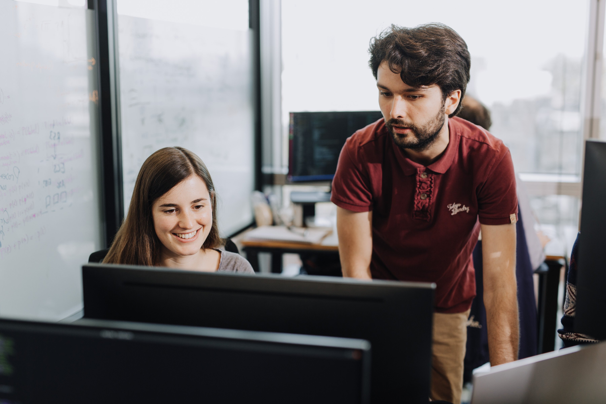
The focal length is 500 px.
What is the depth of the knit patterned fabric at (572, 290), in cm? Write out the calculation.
Edge pixels: (578, 231), (597, 342)
Physical span ≈ 27.5 cm
Span in the image = sqrt((597 - 578)^2 + (342 - 231)^2) = 113 px
Distance = focal length * physical span / span in the image = 500 * 27.5 / 113 = 121.7 cm
